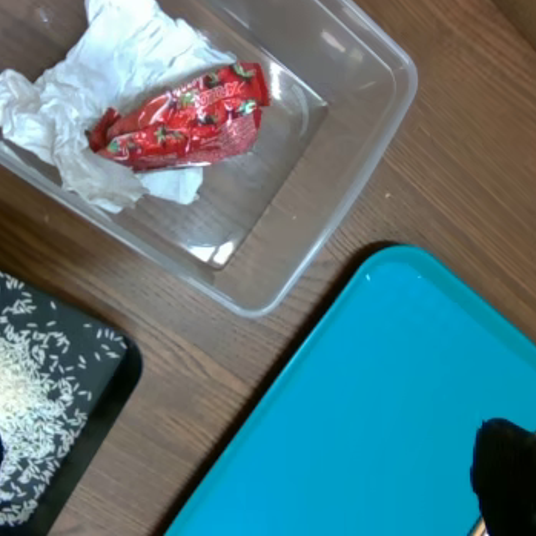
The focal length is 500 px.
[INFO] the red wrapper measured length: 112 mm.
